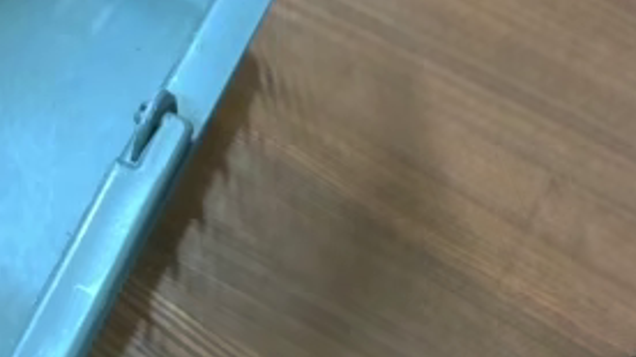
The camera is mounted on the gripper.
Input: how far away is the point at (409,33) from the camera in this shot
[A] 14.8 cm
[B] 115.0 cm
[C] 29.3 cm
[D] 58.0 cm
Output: D
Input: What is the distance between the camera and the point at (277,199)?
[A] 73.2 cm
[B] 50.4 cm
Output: B
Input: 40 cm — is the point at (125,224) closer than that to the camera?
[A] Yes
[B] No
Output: A
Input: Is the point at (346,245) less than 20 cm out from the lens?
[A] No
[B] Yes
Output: A
